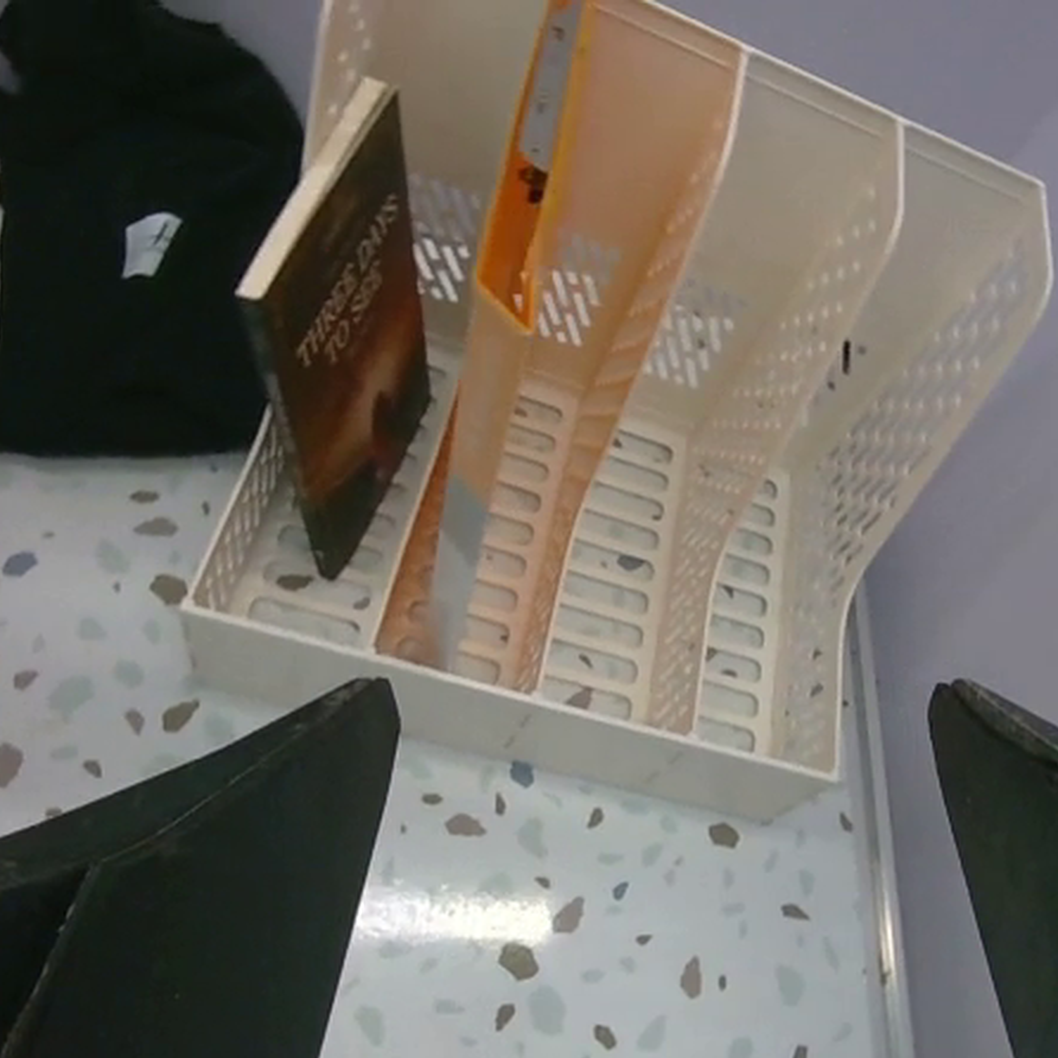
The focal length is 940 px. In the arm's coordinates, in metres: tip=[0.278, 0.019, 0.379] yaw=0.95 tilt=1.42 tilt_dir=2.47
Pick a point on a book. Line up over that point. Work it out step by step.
Book: at (352, 333)
Spot straight below the gripper: (416, 987)
Error right in the picture ≈ -0.080 m
Error up in the picture ≈ 0.263 m
Picture right, in the arm's axes = (cos(yaw), sin(yaw)) = (cos(0.95), sin(0.95)) = (0.582, 0.813)
Picture up, in the arm's axes = (-sin(yaw), cos(yaw)) = (-0.813, 0.582)
Move = error right × picture right + error up × picture up = -0.080 × (0.582, 0.813) + 0.263 × (-0.813, 0.582) = (-0.260, 0.088) m
Target = tip + move = (0.278, 0.019) + (-0.260, 0.088) = (0.018, 0.107) m
Length of the move = √((-0.260)² + 0.088²) = 0.274 m
Lined up to begin with (within 0.02 m)? 0.274 ≥ 0.02, so no
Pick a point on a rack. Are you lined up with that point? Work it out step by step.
Rack: at (933, 357)
Spot straight below the gripper: (416, 987)
Error right in the picture ≈ 0.224 m
Error up in the picture ≈ 0.315 m
Picture right, in the arm's axes = (cos(yaw), sin(yaw)) = (cos(0.95), sin(0.95)) = (0.582, 0.813)
Picture up, in the arm's axes = (-sin(yaw), cos(yaw)) = (-0.813, 0.582)
Move = error right × picture right + error up × picture up = 0.224 × (0.582, 0.813) + 0.315 × (-0.813, 0.582) = (-0.126, 0.365) m
Target = tip + move = (0.278, 0.019) + (-0.126, 0.365) = (0.152, 0.384) m
Length of the move = √((-0.126)² + 0.365²) = 0.386 m
Lined up (within 0.02 m)? 0.386 ≥ 0.02, so no
